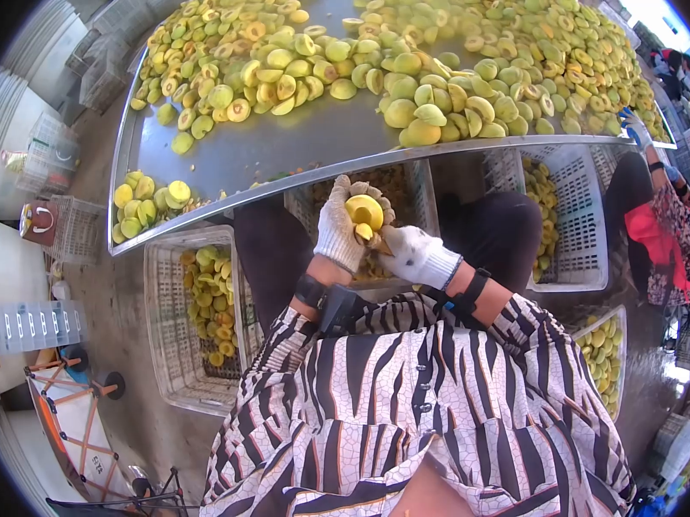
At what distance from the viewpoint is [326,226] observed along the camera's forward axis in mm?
368

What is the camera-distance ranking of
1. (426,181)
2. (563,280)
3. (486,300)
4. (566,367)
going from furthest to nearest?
1. (563,280)
2. (426,181)
3. (486,300)
4. (566,367)

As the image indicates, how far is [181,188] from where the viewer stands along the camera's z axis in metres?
0.488

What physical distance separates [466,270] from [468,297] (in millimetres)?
39

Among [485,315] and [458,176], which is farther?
[458,176]

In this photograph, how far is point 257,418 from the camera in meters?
0.244

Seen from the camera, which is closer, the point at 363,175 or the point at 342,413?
the point at 342,413

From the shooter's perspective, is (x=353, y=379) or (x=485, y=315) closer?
(x=353, y=379)

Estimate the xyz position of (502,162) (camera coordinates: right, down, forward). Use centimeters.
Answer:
(50.5, -31.2, 70.7)

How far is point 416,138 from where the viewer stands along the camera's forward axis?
44.8 cm

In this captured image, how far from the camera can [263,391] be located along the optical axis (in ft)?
0.973

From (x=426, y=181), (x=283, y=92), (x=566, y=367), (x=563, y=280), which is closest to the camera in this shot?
(x=566, y=367)

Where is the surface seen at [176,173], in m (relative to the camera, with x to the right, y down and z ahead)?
(-0.416, -0.210, 0.533)

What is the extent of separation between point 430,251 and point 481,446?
0.269 metres

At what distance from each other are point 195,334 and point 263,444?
0.818 metres

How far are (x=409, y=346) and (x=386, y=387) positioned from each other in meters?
0.094

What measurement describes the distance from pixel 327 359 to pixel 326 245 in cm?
15.1

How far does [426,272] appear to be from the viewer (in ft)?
1.187

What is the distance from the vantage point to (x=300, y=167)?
49.5cm

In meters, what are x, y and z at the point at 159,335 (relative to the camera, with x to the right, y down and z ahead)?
(-0.593, 0.242, 0.668)

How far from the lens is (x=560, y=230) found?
2.551 ft

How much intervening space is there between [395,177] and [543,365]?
696 mm

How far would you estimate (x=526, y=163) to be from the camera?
80.8 centimetres
